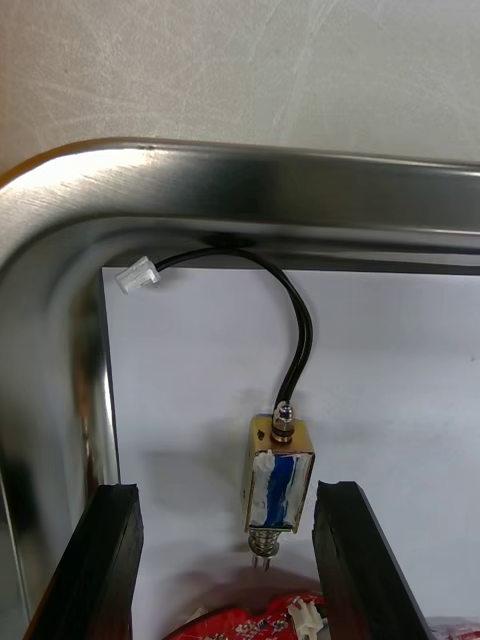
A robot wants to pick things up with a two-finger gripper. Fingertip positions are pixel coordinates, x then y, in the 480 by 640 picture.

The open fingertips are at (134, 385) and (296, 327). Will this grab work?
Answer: No

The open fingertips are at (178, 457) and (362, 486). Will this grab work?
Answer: Yes

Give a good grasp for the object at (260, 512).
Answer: [[205, 470], [345, 477]]

